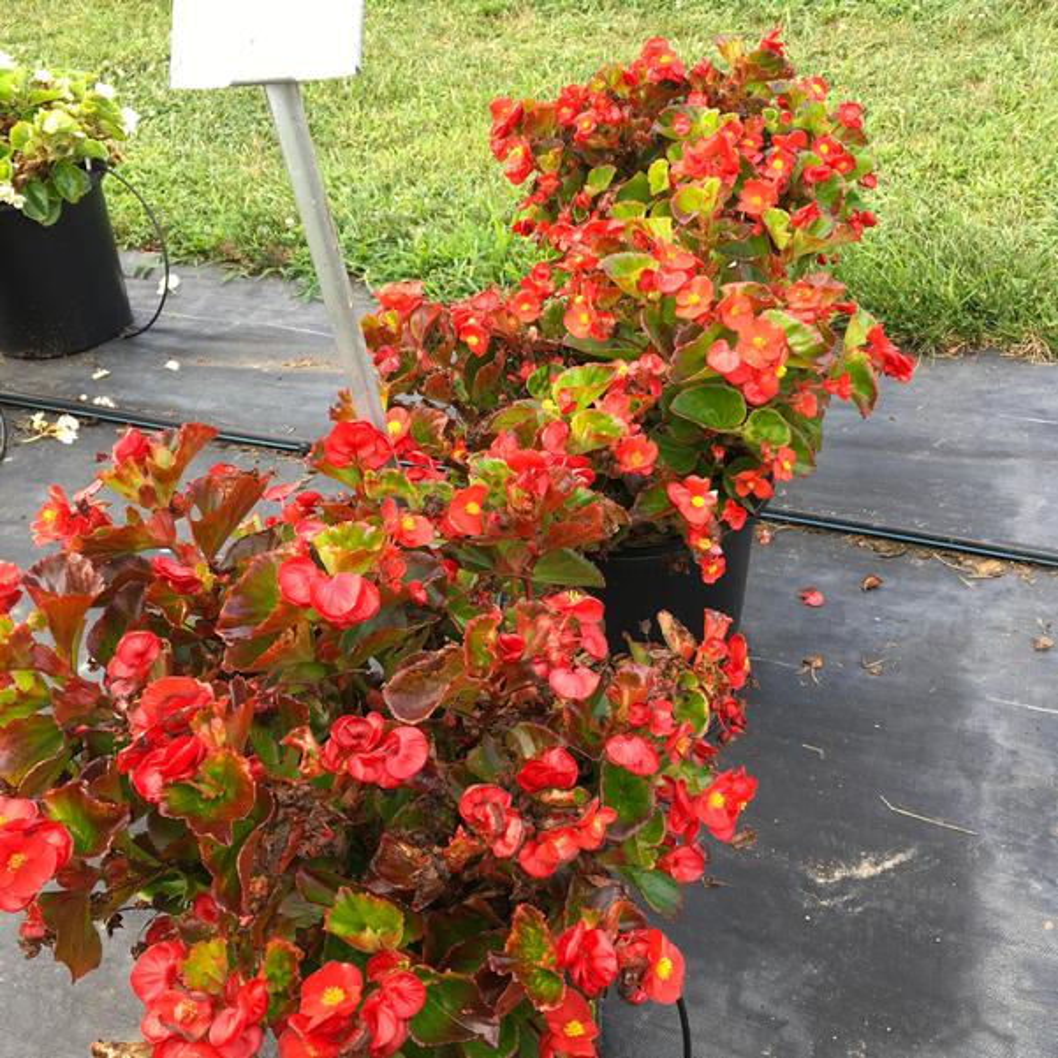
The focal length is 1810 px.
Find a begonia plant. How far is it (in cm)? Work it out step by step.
Position in the image: (668, 287)
Opposite edges: (567, 451), (794, 76)
Size in pixels = √((794 - 567)² + (451 - 76)²) = 438 px
Physical size ≈ 45.5 cm
Distance from the camera = focal length × physical size / size in pixels = 1810 × 45.5 / 438 = 188.0 cm
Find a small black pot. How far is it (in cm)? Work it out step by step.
Position in the image: (671, 587)
Opposite edges: (606, 604), (749, 564)
Size in pixels = √((749 - 606)² + (604 - 564)²) = 148 px
Physical size ≈ 16.1 cm
Distance from the camera = focal length × physical size / size in pixels = 1810 × 16.1 / 148 = 196.9 cm
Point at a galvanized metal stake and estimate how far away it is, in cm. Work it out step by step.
Position in the image: (324, 247)
Opposite edges: (279, 81), (377, 426)
Size in pixels = √((377 - 279)² + (426 - 81)²) = 359 px
Physical size ≈ 28.8 cm
Distance from the camera = focal length × physical size / size in pixels = 1810 × 28.8 / 359 = 145.2 cm
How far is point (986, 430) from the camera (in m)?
2.600
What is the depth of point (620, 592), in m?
1.946
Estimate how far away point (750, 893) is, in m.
1.859
